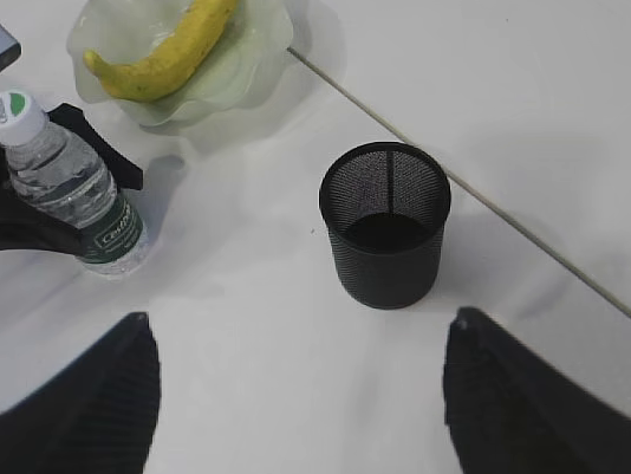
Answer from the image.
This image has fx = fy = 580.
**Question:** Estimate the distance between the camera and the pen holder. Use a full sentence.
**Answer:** Along the camera's viewing axis, the pen holder is 467 mm out.

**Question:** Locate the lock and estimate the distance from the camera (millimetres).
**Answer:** This photo doesn't show any lock.

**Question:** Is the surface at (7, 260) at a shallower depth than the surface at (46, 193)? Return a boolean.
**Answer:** False

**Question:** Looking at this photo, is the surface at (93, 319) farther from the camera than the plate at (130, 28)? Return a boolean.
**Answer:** False

